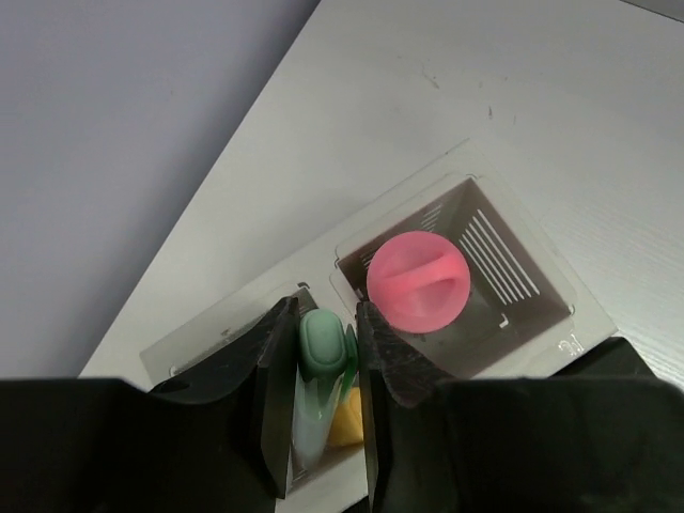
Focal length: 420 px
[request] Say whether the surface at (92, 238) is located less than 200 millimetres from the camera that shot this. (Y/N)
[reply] N
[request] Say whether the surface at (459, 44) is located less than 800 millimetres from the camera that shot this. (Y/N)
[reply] Y
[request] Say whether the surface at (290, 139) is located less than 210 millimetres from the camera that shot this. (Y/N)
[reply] N
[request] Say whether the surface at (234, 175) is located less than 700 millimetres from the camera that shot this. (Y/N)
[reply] Y
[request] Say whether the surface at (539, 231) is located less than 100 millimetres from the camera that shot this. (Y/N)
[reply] N
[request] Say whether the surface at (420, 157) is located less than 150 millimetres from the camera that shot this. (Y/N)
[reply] N
